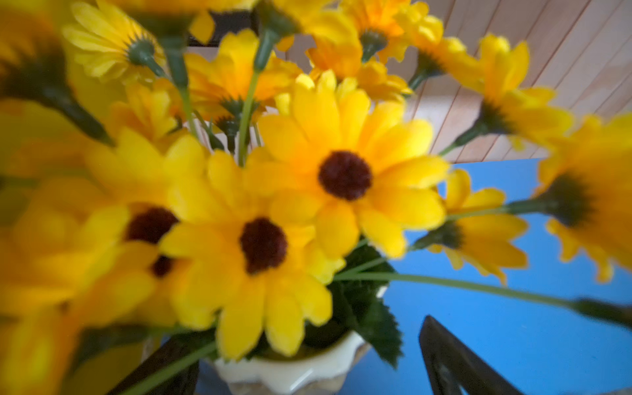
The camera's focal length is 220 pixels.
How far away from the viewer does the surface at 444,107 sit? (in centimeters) 38.6 centimeters
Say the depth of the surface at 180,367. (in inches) 2.8 inches
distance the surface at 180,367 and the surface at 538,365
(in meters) 0.202 meters
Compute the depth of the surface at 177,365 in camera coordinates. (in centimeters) 7.1 centimeters
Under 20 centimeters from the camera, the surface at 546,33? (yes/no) No
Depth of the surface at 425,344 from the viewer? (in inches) 3.6 inches
